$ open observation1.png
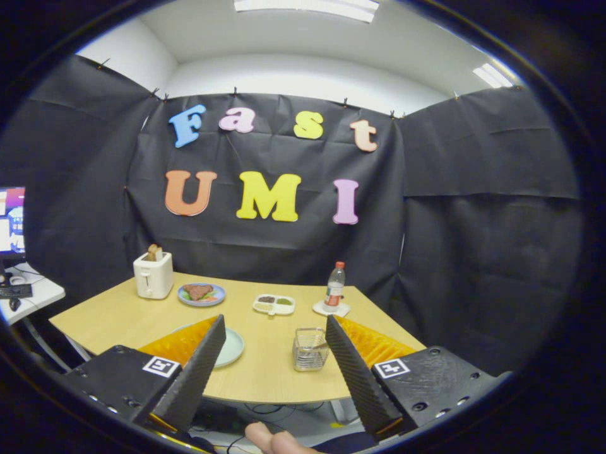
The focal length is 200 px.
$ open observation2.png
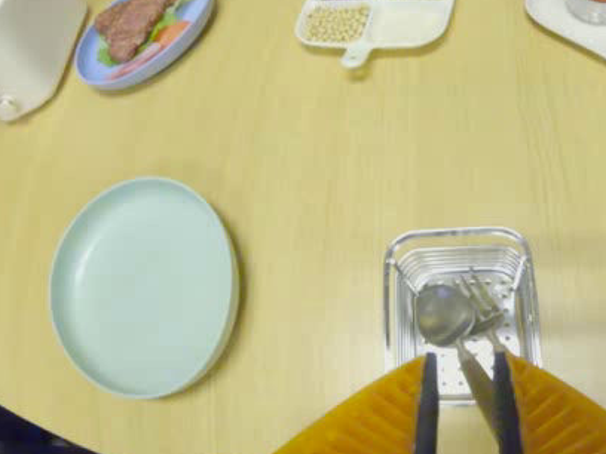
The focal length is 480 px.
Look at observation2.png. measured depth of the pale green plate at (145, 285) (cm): 40.8
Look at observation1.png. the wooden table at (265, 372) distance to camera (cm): 35.7
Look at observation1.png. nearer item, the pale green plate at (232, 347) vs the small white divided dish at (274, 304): pale green plate
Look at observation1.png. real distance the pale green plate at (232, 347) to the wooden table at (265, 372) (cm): 12.9
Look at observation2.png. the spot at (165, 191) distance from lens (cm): 42.0
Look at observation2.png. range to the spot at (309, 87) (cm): 44.7
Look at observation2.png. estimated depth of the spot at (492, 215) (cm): 33.7
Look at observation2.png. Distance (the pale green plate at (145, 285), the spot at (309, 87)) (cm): 26.1
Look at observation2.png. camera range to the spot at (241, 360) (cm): 36.1
